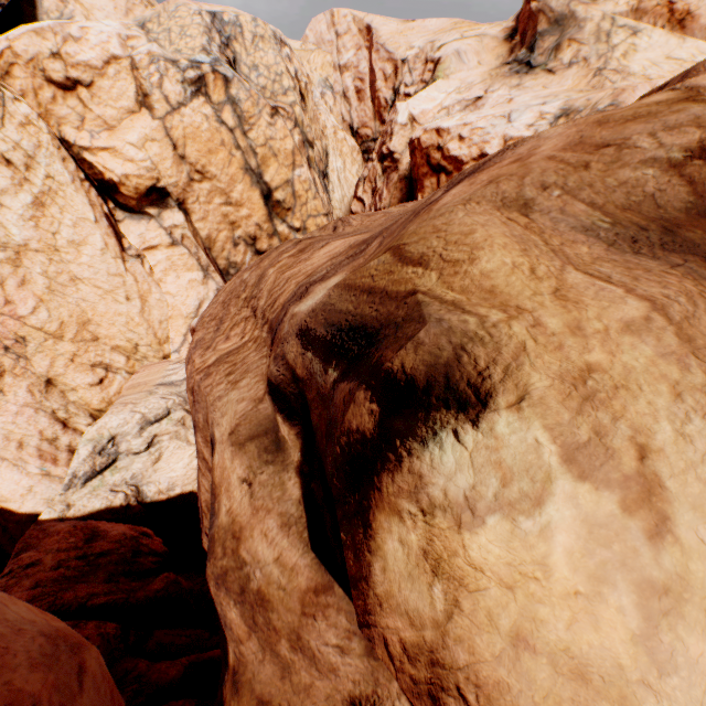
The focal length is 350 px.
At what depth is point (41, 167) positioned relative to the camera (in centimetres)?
1845

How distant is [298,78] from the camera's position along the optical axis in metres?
29.5

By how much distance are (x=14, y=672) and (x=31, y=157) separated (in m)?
23.9

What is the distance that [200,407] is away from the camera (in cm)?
716

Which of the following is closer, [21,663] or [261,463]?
[21,663]

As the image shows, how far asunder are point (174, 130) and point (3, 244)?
11782 mm

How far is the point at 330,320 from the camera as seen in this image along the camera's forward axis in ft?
13.6

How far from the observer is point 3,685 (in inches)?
118

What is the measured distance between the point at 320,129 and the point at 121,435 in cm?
3245

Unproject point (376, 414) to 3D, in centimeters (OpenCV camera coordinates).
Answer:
(14, 36, 210)

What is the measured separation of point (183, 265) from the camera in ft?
75.9

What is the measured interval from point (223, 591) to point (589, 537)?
450 cm

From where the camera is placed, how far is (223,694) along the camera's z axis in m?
4.32

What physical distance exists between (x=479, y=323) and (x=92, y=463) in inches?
701

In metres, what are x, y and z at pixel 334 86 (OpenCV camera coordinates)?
(-2.08, -30.47, 40.38)

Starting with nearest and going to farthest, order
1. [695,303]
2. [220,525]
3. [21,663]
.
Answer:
[695,303], [21,663], [220,525]

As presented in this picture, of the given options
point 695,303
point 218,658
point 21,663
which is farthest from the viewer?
point 218,658

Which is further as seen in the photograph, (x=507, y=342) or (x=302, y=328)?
(x=302, y=328)

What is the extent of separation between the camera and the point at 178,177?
75.9 feet

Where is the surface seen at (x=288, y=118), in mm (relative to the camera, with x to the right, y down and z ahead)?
(-5053, -18355, 27641)

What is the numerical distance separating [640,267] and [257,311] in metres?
6.06

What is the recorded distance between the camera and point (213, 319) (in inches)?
325

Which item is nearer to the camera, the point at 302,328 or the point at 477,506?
the point at 477,506
